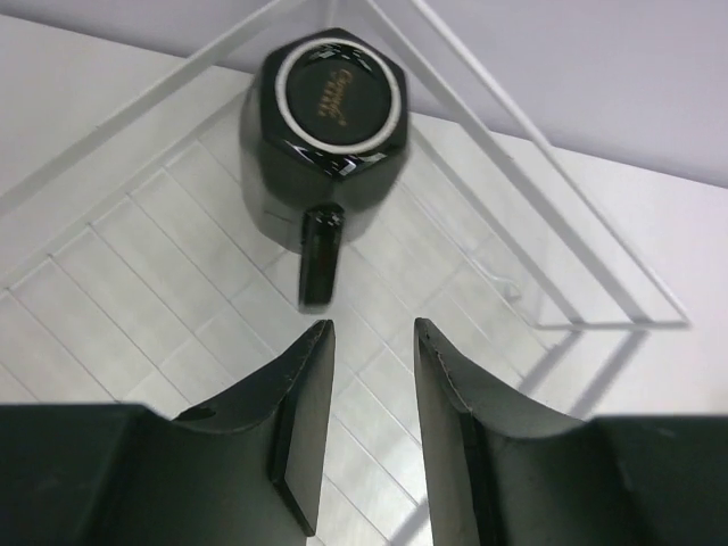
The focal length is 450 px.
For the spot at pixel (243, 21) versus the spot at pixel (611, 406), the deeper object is the spot at pixel (611, 406).
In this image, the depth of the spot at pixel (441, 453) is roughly 0.082 metres.
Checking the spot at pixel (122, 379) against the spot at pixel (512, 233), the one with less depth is the spot at pixel (122, 379).
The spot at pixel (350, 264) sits 0.318 metres from the camera.
